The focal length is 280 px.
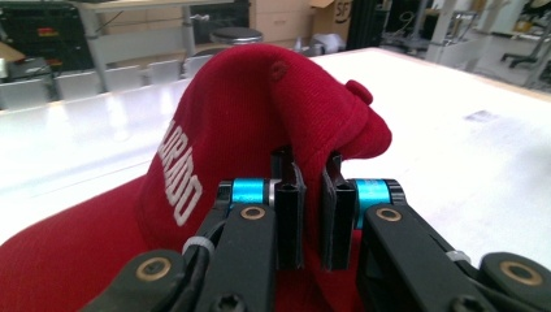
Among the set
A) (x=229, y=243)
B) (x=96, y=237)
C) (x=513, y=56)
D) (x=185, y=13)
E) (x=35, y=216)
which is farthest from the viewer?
(x=513, y=56)

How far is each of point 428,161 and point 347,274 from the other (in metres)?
0.227

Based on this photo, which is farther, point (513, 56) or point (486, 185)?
point (513, 56)

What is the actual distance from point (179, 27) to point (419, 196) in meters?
1.957

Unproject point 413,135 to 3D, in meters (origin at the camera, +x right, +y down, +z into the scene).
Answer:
(0.155, -0.023, 0.315)

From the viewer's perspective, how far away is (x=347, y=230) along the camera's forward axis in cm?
8.1

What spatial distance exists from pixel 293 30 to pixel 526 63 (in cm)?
240.1

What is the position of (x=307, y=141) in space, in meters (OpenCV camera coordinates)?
(0.010, -0.005, 0.092)

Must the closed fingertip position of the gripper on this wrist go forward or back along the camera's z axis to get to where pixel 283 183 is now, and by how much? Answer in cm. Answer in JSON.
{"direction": "back", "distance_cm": 2.8}

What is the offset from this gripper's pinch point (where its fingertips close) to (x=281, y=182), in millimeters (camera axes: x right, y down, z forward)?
(-8, 1, -26)

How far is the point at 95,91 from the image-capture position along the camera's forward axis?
24.6cm

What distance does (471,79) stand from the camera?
0.483 metres

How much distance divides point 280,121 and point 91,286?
0.437 ft

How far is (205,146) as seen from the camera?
0.124 m

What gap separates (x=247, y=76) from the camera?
0.109 m

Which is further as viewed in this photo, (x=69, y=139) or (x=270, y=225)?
(x=69, y=139)

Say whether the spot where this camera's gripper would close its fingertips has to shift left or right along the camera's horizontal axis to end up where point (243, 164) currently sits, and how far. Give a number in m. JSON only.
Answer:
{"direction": "left", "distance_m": 0.023}

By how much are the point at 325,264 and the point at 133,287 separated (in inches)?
2.20

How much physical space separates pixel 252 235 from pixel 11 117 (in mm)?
217

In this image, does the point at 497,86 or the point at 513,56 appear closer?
the point at 497,86

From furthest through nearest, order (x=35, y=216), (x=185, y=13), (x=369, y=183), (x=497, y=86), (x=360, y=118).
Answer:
(x=185, y=13) > (x=497, y=86) > (x=35, y=216) > (x=360, y=118) > (x=369, y=183)

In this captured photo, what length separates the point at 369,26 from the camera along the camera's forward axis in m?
1.398

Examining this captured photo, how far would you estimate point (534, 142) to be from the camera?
0.315 m

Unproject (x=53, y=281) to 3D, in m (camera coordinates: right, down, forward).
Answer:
(-0.122, 0.069, 0.153)

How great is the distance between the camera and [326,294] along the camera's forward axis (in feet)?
0.307

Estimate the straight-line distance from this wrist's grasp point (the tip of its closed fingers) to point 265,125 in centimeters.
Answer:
2.4

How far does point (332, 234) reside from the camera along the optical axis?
0.269ft
